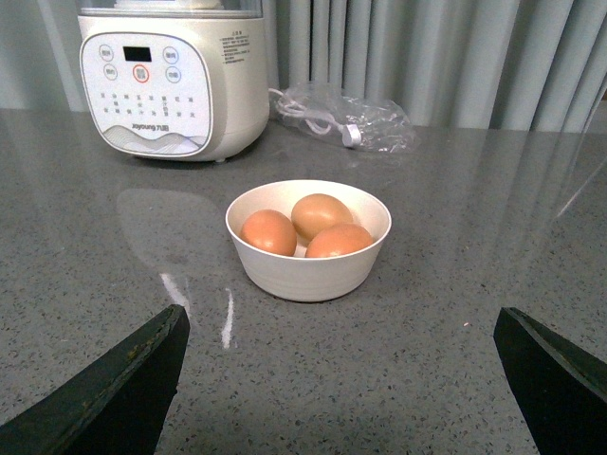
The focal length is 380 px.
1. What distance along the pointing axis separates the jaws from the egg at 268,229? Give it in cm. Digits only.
15.7
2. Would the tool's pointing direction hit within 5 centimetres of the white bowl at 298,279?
Nope.
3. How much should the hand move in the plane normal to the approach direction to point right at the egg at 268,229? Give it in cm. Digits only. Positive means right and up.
-3.4, -6.3
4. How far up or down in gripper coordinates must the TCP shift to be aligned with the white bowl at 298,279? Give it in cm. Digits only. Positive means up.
-7.5
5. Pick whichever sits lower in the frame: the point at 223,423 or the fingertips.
The point at 223,423.
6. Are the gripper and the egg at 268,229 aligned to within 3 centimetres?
Nope.
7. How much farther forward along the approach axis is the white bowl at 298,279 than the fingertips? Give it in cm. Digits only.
11.6
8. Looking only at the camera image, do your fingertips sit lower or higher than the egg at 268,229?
Lower.
